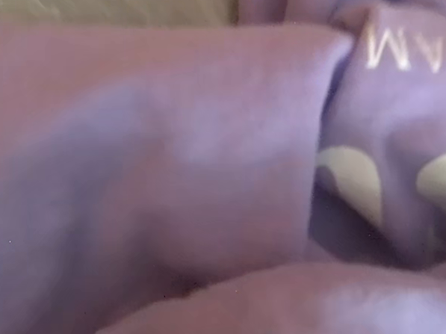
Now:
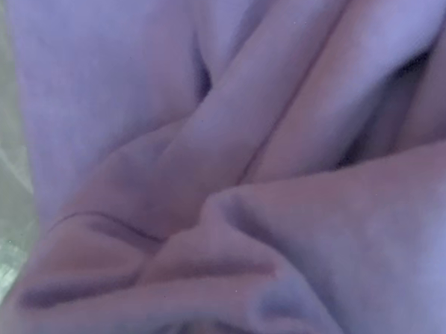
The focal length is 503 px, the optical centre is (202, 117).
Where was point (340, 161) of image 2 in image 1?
out of view
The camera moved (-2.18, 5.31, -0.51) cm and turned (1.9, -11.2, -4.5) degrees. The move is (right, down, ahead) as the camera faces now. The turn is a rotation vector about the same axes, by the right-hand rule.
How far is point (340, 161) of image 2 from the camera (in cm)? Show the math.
Same point in image 1: out of view, so can't triangulate
Depth ≈ 10.0 cm
